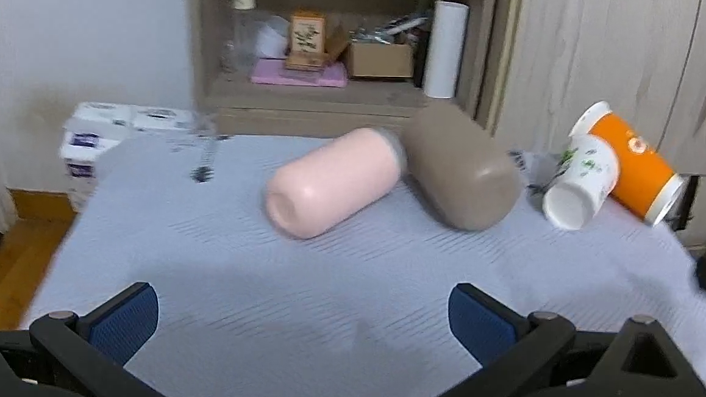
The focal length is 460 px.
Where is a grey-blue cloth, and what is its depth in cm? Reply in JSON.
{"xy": [338, 320], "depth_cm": 28.8}
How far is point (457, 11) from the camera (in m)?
0.71
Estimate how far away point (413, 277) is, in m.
0.32
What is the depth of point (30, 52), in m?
1.09
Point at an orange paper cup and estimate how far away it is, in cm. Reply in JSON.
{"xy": [650, 188], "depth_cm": 36.0}
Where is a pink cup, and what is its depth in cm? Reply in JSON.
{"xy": [328, 185], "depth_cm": 33.7}
